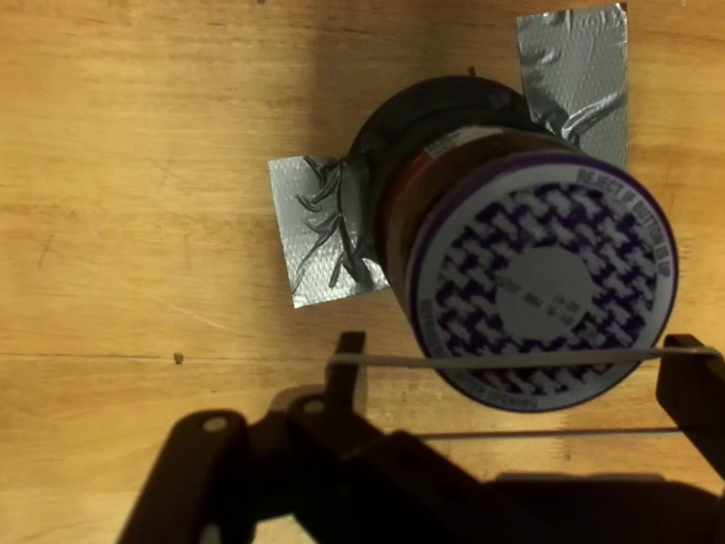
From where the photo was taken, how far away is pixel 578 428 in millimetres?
289

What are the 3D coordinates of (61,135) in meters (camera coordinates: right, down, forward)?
(-0.125, -0.057, 0.244)

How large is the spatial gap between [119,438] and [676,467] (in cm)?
29.4

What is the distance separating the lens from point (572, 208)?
0.433 feet

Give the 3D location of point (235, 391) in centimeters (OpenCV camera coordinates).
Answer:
(-6.2, 5.9, 27.9)

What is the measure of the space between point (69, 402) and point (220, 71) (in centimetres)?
17.2

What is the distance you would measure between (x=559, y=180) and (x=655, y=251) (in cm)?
3.1

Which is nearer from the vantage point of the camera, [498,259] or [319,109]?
[498,259]

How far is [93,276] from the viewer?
26.2cm

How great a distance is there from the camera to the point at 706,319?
0.270 m

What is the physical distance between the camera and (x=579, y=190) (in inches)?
5.14

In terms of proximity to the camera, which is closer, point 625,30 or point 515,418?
point 625,30

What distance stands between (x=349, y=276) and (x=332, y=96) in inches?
3.15

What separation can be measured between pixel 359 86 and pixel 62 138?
12.6 centimetres

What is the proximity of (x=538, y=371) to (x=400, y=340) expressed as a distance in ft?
0.438

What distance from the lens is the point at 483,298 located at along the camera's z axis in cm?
13.9

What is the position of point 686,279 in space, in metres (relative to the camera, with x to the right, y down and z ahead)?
(0.161, 0.004, 0.263)

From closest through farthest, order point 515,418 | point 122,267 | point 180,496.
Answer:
point 180,496 → point 122,267 → point 515,418

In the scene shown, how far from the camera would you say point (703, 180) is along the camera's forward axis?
0.247m

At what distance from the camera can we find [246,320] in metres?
0.269

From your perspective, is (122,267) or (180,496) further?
(122,267)

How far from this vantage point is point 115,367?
27.5 centimetres

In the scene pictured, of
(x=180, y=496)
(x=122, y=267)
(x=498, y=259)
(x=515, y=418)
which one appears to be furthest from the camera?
(x=515, y=418)
